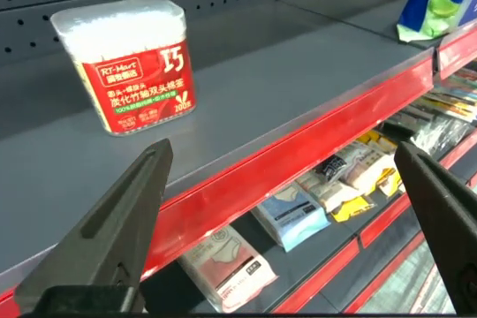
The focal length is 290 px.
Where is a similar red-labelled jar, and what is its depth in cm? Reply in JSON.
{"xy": [124, 35], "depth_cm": 21.5}
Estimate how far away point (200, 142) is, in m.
0.24
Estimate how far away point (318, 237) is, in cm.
65.2
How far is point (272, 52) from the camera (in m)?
0.37
